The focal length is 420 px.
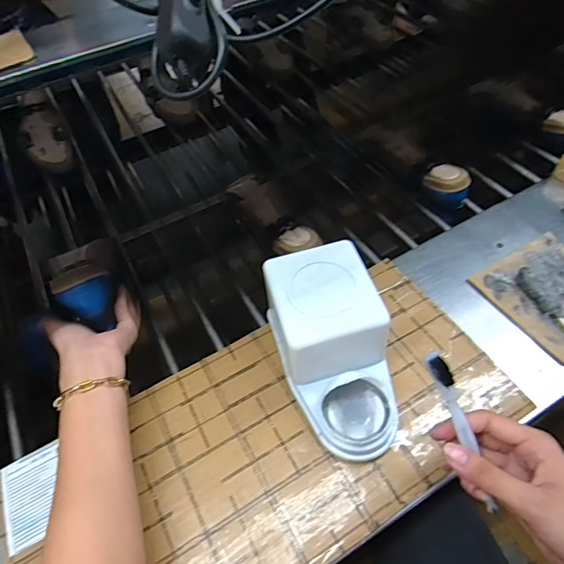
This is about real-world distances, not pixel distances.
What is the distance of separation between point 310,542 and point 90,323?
30.5 centimetres

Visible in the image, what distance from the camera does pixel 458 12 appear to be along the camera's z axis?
1084 mm

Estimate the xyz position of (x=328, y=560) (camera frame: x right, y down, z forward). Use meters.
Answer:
(0.039, 0.235, 0.351)

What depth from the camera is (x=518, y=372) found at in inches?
17.30

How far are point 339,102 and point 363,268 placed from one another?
0.662 metres

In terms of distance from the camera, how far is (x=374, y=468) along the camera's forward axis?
388mm

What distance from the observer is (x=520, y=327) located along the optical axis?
47.3cm

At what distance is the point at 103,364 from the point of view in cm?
39.2

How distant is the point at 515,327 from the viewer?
0.472 metres

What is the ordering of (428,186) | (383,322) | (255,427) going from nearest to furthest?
(383,322)
(255,427)
(428,186)

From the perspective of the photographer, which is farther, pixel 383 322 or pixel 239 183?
pixel 239 183

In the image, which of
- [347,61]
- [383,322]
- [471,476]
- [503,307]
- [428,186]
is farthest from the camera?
[347,61]

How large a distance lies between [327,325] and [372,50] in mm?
943

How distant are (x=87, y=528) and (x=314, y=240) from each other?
1.321 feet

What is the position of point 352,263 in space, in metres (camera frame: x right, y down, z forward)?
(0.070, -0.018, 0.409)

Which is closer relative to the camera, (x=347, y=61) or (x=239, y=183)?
(x=239, y=183)

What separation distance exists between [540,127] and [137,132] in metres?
0.756

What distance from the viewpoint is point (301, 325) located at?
0.376 meters

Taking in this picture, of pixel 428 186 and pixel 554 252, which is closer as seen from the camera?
pixel 554 252

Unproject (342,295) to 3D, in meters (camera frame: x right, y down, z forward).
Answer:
(0.056, 0.013, 0.391)

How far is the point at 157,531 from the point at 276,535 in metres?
0.107

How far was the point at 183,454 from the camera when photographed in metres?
0.412

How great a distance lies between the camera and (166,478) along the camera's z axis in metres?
0.400
